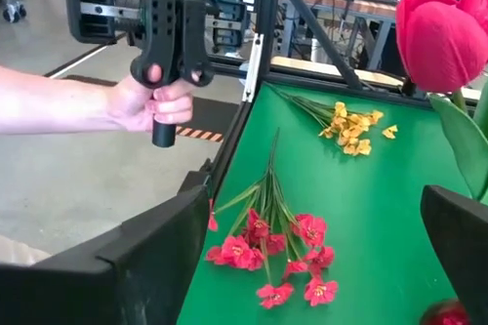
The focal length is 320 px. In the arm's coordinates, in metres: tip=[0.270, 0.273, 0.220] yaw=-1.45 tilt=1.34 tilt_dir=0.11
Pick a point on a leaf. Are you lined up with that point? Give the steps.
Leaf: pixel (473, 152)
Going straight down, the gripper lands: below the image
Offset right in the image ≈ 0.089 m
Offset up in the image ≈ 0.056 m
Image right, in the arm's axes = (cos(yaw), sin(yaw)) = (cos(-1.45), sin(-1.45)) = (0.121, -0.993)
Image up, in the arm's axes = (-sin(yaw), cos(yaw)) = (0.993, 0.121)
Move = offset right * image right + offset up * image up = 0.089 * (0.121, -0.993) + 0.056 * (0.993, 0.121) = (0.066, -0.082) m
New position = tip + move = (0.270, 0.273) + (0.066, -0.082) = (0.336, 0.191) m
Distance to move = sqrt(0.066^2 + (-0.082)^2) = 0.105 m
Lined up (within 0.02 m)? 0.105 >= 0.02, so no
